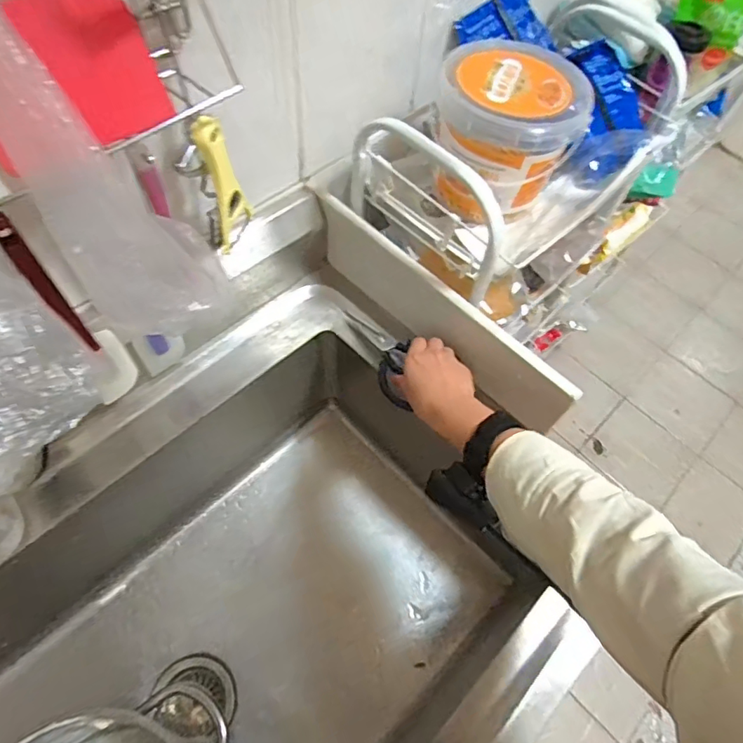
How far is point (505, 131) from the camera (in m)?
0.559
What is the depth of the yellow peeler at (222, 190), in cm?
49.4
